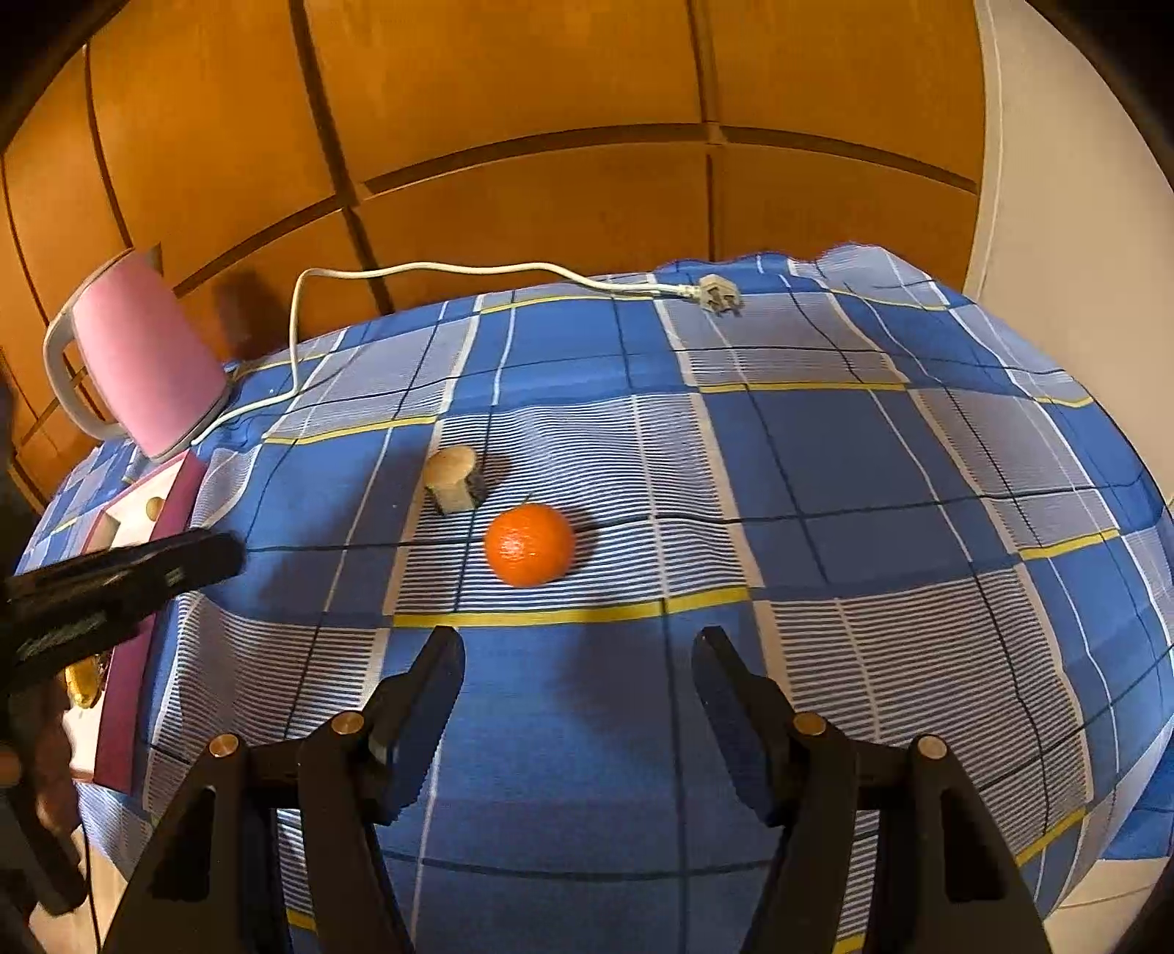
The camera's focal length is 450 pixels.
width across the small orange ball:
1.5 in
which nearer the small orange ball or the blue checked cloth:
The small orange ball
